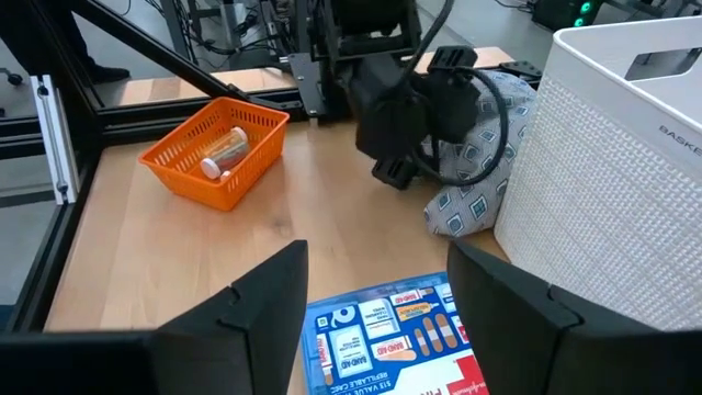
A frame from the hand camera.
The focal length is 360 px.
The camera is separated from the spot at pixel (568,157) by 272 millimetres.
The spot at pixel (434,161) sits 387 millimetres from the camera.
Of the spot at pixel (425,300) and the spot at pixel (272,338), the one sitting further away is the spot at pixel (425,300).
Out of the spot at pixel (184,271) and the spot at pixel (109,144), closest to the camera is the spot at pixel (184,271).
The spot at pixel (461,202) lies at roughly 360 millimetres from the camera.
